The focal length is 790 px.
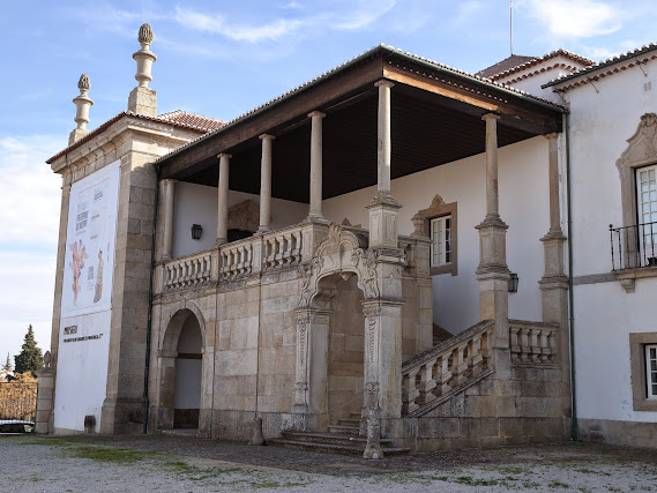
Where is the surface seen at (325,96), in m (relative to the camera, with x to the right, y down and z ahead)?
(-0.06, -2.56, 13.46)

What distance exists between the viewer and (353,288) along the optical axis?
539 inches

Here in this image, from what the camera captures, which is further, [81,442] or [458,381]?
[81,442]

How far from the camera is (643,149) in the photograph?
13194 millimetres

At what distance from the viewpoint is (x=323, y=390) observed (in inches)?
511

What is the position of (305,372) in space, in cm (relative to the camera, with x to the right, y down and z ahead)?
(-38, 206, 1292)

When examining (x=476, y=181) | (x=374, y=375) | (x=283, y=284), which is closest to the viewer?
(x=374, y=375)

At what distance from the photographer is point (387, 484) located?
26.6 ft

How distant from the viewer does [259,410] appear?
1402 centimetres

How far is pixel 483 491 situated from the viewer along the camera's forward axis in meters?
7.51

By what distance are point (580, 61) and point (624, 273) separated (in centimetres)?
458

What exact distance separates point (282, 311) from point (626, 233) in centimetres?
602

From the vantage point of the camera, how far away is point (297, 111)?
14.2 meters

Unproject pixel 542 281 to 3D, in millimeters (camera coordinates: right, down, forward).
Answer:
(3872, 628, 14236)

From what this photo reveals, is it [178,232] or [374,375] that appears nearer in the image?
[374,375]

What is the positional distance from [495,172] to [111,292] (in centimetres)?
982

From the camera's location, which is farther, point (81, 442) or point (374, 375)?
point (81, 442)

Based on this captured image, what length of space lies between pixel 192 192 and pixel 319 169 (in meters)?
6.57

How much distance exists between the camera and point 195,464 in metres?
10.1

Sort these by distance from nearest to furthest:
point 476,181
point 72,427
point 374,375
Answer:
point 374,375
point 476,181
point 72,427

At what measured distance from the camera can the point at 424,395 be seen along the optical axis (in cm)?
1195

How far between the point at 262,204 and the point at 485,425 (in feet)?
19.5

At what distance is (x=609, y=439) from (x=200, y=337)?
31.5 feet
